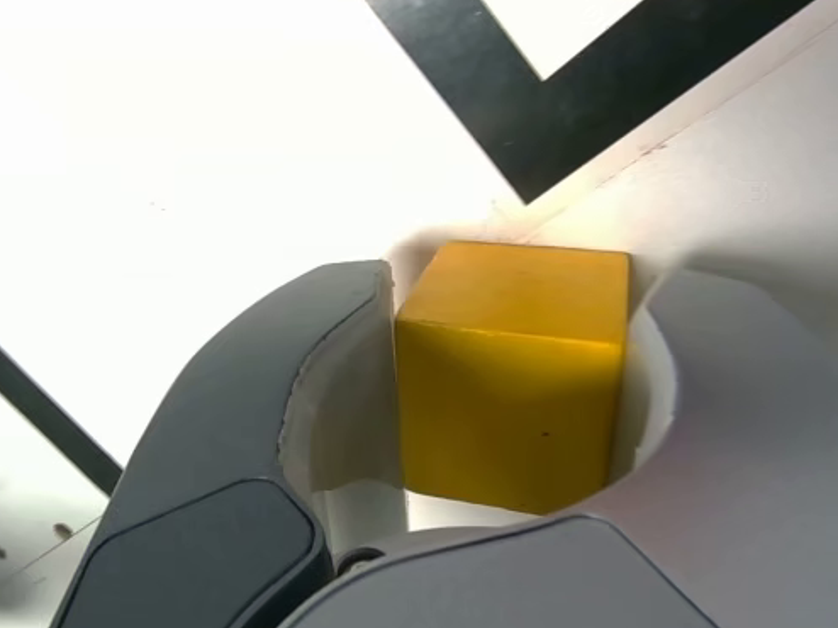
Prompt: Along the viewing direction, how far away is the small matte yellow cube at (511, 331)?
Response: approximately 11.3 cm

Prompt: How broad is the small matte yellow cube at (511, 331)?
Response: approximately 3.9 cm

